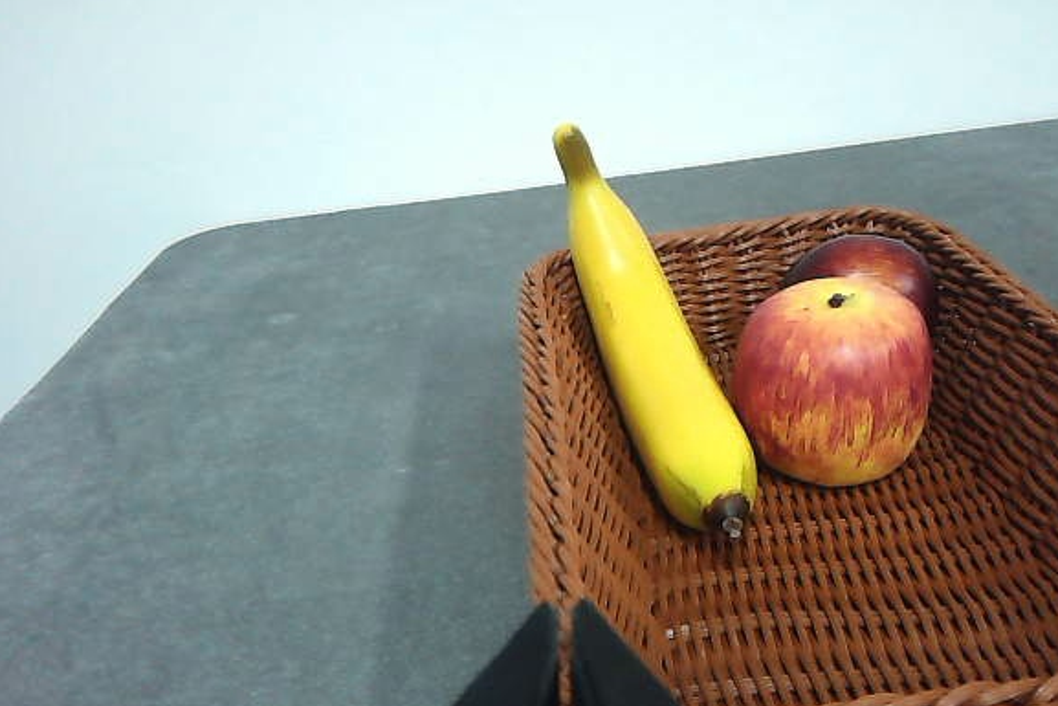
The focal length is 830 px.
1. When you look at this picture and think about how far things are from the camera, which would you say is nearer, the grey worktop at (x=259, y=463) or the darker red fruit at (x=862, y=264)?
The darker red fruit is closer to the camera.
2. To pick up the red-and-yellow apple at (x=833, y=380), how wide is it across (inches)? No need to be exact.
Roughly 3 inches.
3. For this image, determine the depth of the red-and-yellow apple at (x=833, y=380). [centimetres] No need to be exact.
Roughly 28 centimetres.
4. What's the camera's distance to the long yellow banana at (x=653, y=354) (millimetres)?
320 millimetres.
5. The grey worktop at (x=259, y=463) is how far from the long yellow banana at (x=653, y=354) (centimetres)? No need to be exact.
They're about 19 centimetres apart.
